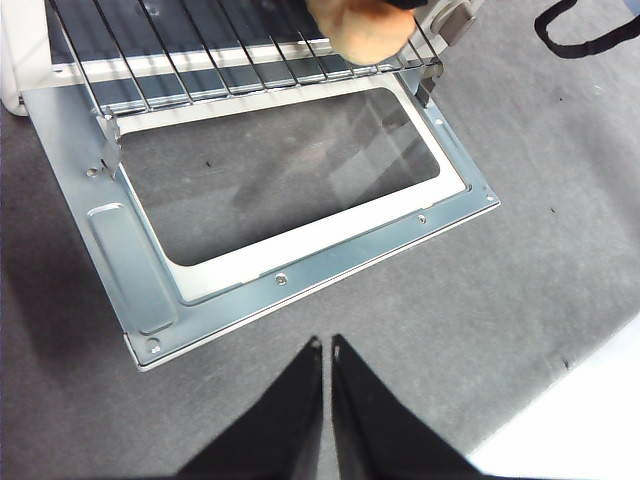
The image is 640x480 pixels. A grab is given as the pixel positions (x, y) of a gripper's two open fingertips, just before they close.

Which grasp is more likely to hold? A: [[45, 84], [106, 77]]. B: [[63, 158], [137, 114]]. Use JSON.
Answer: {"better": "B", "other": "misses"}

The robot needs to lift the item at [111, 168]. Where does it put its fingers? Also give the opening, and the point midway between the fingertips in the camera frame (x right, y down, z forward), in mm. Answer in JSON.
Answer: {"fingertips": [[74, 136], [126, 129]], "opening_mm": 26, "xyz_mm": [-121, -58, 244]}

